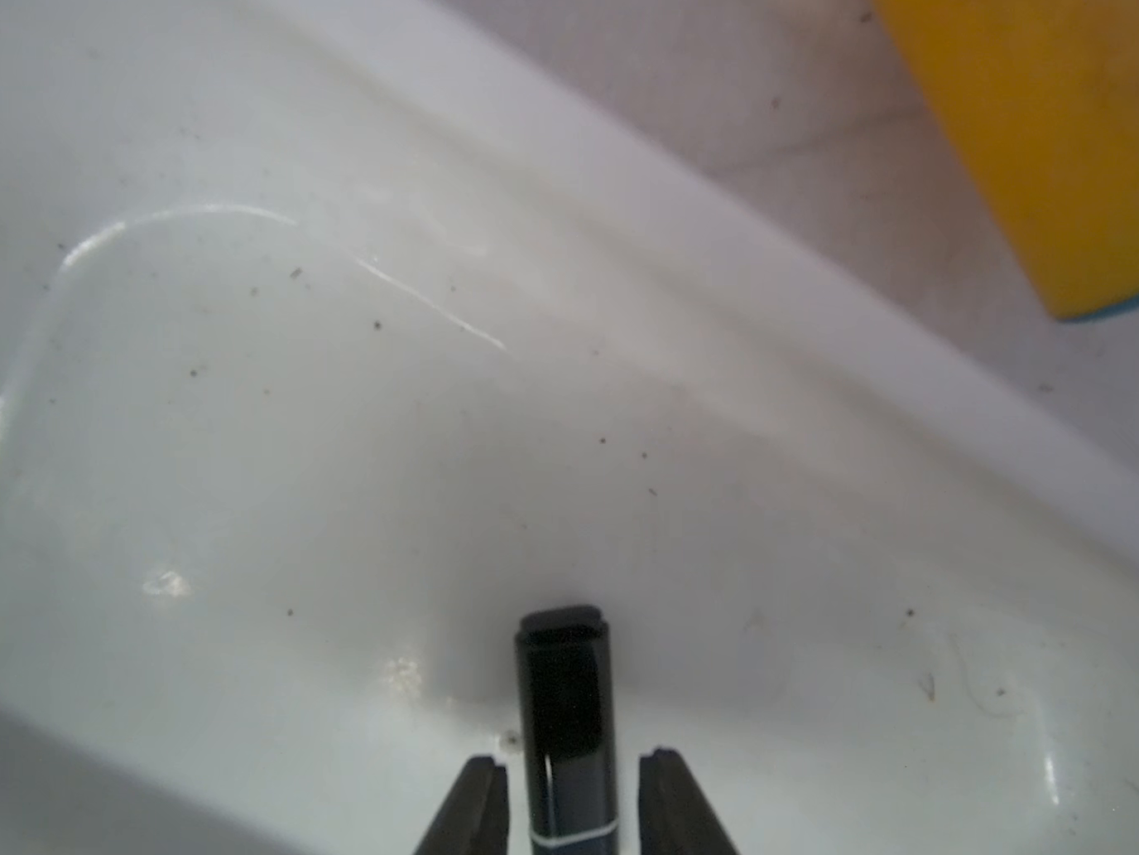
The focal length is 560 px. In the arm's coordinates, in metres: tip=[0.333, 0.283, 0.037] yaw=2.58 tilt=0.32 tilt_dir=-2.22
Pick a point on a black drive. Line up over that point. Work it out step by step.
Black drive: pixel (563, 695)
Going straight down, the gripper lands at: (573, 760)
Gap right in the picture ≈ -0.002 m
Gap up in the picture ≈ 0.011 m
Picture right, in the arm's axes = (cos(yaw), sin(yaw)) = (cos(2.58), sin(2.58)) = (-0.846, 0.533)
Picture up, in the arm's axes = (-sin(yaw), cos(yaw)) = (-0.533, -0.846)
Move = gap right · picture right + gap up · picture up = -0.002 · (-0.846, 0.533) + 0.011 · (-0.533, -0.846) = (-0.004, -0.010) m
Goal = tip + move = (0.333, 0.283) + (-0.004, -0.010) = (0.329, 0.273) m
Length of the move = √((-0.004)² + (-0.010)²) = 0.011 m
Already lined up (within 0.02 m)? 0.011 < 0.02, so yes
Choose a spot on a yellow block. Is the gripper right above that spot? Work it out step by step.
Yellow block: pixel (1064, 137)
Going straight down, the gripper lands at: (573, 760)
Gap right in the picture ≈ 0.064 m
Gap up in the picture ≈ 0.093 m
Picture right, in the arm's axes = (cos(yaw), sin(yaw)) = (cos(2.58), sin(2.58)) = (-0.846, 0.533)
Picture up, in the arm's axes = (-sin(yaw), cos(yaw)) = (-0.533, -0.846)
Move = gap right · picture right + gap up · picture up = 0.064 · (-0.846, 0.533) + 0.093 · (-0.533, -0.846) = (-0.104, -0.045) m
Goal = tip + move = (0.333, 0.283) + (-0.104, -0.045) = (0.229, 0.238) m
Length of the move = √((-0.104)² + (-0.045)²) = 0.113 m
Lined up (within 0.02 m)? 0.113 ≥ 0.02, so no
